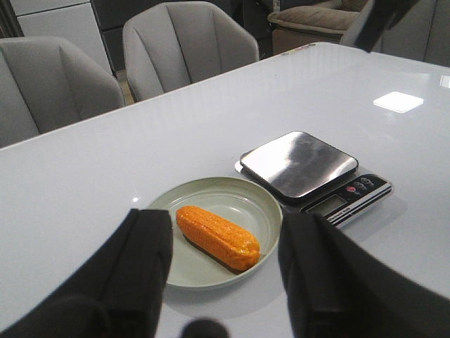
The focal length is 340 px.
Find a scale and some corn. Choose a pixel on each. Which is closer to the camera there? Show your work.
Scale: pixel (311, 176), depth ≈ 49.4 cm
Corn: pixel (232, 244), depth ≈ 39.6 cm
Comparison: 39.6 < 49.4
Answer: corn
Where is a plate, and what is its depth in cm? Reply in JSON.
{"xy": [238, 200], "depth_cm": 51.3}
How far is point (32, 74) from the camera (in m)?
1.033
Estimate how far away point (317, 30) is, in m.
1.721
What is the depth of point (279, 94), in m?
0.839
